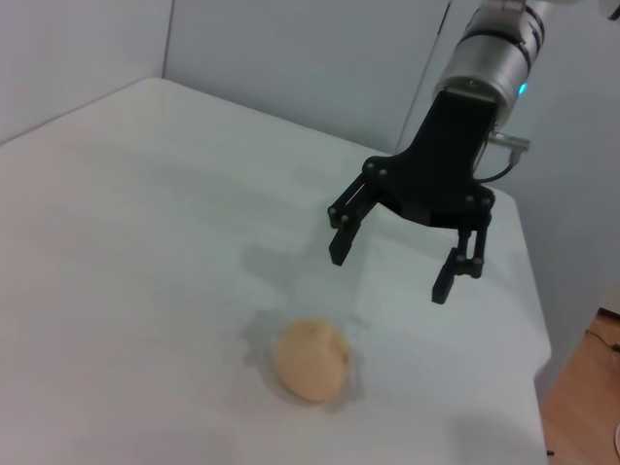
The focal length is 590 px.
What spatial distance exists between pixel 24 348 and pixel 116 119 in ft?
1.375

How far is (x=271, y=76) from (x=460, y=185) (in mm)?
580

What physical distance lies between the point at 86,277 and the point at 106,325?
60 mm

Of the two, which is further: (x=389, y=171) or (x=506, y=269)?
(x=506, y=269)

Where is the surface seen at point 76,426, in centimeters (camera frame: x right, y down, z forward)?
(-14.1, 11.8, 36.0)

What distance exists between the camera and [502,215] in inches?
32.39

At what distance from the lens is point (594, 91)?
0.814 m

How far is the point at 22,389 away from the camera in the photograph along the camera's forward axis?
373mm

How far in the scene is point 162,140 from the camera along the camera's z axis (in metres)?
0.736

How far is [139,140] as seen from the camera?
716 mm

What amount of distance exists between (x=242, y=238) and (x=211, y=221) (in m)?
0.040

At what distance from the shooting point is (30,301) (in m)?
0.440

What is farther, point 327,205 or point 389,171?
point 327,205

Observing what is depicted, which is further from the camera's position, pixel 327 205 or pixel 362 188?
pixel 327 205

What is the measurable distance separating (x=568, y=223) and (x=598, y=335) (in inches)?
49.51

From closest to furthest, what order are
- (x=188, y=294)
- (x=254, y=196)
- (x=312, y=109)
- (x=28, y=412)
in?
(x=28, y=412) → (x=188, y=294) → (x=254, y=196) → (x=312, y=109)

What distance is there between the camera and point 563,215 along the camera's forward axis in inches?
35.32

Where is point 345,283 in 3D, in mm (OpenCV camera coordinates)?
(34, 49, 570)

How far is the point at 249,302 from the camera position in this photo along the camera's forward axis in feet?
1.660

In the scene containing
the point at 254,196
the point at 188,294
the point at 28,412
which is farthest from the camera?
the point at 254,196

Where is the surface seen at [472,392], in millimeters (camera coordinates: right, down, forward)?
(131, 130, 485)

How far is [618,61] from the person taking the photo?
79.1 cm

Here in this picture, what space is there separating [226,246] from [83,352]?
19.0 centimetres
